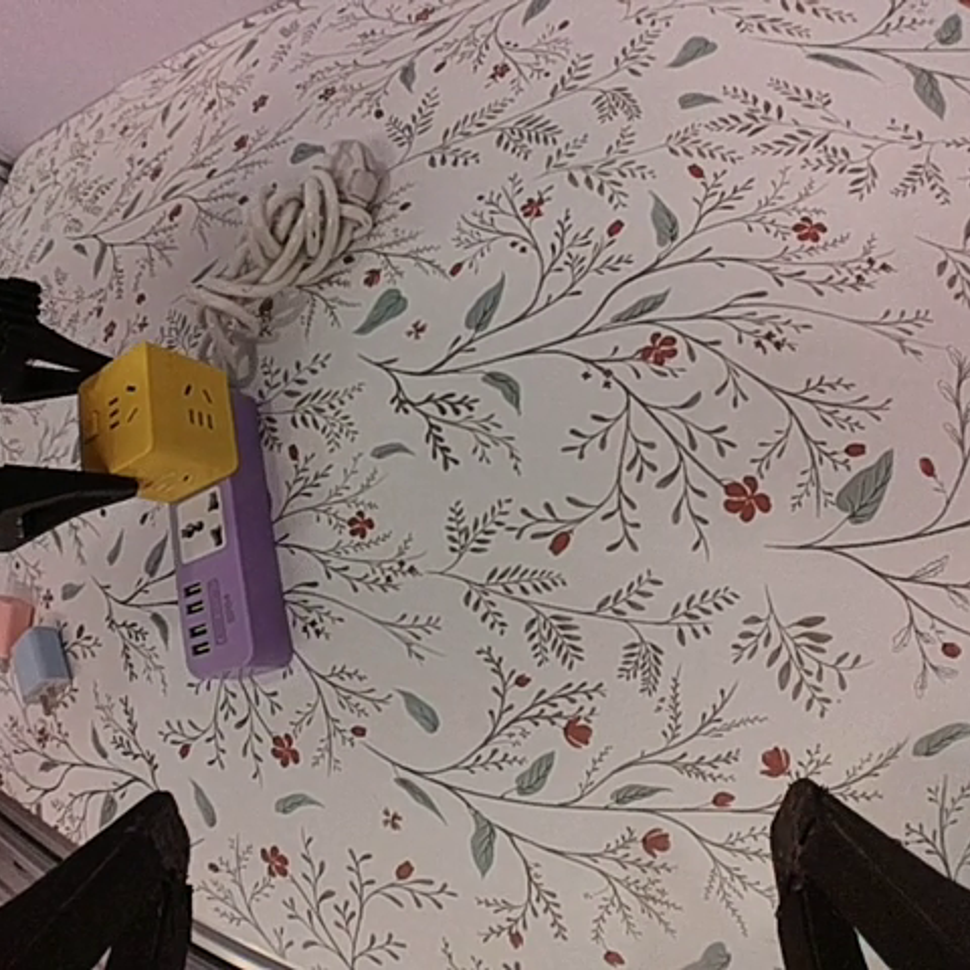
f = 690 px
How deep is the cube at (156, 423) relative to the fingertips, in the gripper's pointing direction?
21.6 cm
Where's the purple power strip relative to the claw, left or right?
Left
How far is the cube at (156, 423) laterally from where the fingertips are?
Left: 14.4 cm
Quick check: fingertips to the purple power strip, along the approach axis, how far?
23.1 cm
